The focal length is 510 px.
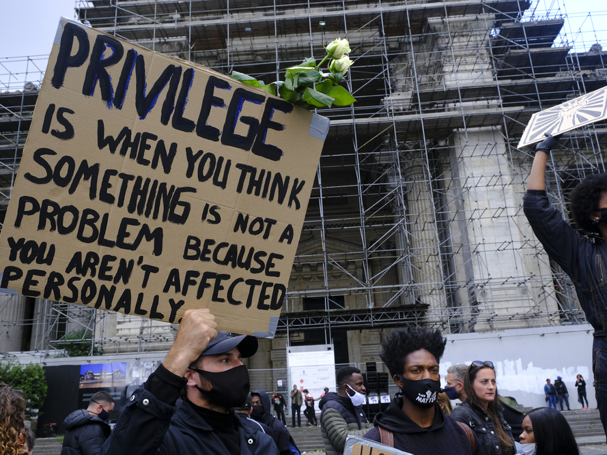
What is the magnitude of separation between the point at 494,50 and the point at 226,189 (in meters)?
24.9

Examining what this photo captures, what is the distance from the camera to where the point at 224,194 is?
9.43ft

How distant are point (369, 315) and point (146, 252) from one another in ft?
60.4

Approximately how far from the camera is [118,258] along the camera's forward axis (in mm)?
2643

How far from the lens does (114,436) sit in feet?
6.63

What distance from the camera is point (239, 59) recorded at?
24.2 metres

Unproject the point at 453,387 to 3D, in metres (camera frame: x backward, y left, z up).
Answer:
(-5.48, -1.61, -1.72)

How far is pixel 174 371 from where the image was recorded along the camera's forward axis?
2.13 meters

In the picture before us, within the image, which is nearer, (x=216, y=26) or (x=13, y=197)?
(x=13, y=197)

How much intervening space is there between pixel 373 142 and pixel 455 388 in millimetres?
21029

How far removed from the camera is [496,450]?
3.86 metres

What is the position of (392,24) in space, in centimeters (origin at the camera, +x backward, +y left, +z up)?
(-2281, -397, 909)

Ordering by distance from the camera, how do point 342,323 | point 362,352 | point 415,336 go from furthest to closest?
point 362,352 → point 342,323 → point 415,336

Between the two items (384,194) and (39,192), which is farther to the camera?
(384,194)

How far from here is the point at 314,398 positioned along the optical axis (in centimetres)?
1643

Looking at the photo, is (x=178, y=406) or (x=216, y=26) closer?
(x=178, y=406)

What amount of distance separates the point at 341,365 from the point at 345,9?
597 inches

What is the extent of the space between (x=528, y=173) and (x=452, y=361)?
9497 mm

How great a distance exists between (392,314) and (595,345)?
18.8 m

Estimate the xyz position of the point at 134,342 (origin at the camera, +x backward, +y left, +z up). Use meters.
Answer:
(-19.85, 6.51, -4.46)

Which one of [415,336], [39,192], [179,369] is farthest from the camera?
[415,336]

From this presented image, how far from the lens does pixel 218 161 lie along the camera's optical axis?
291 centimetres

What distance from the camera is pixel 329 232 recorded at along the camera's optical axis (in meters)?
28.6
